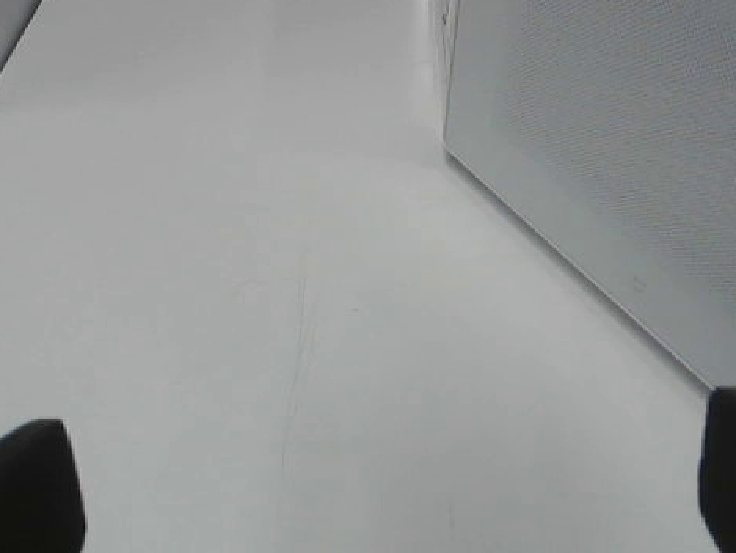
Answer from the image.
I'd like the distance from the camera to the worktop at (284, 242). Use cm. Answer in JSON. -> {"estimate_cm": 49.6}
I'd like the distance from the camera to pixel (88, 128). Use cm. Answer in JSON. -> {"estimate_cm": 57.1}
I'd like the distance from the camera to pixel (523, 299). Use cm. Answer in JSON. -> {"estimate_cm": 46.6}
I'd like the distance from the camera to pixel (371, 487). Use cm. Answer in JSON. -> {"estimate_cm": 38.5}
